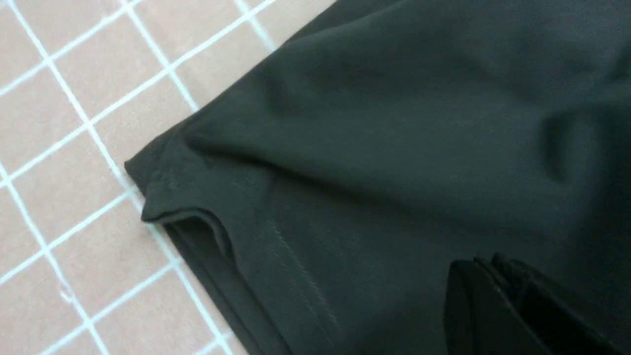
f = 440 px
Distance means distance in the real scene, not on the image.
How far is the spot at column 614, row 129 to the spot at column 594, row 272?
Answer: Around 0.060 m
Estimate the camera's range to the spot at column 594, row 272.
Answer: Around 0.185 m
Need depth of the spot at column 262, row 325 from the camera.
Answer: Around 0.192 m
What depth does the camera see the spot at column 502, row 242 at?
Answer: Around 0.191 m
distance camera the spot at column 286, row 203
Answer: Around 0.199 m
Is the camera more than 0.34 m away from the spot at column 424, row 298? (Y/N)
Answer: N
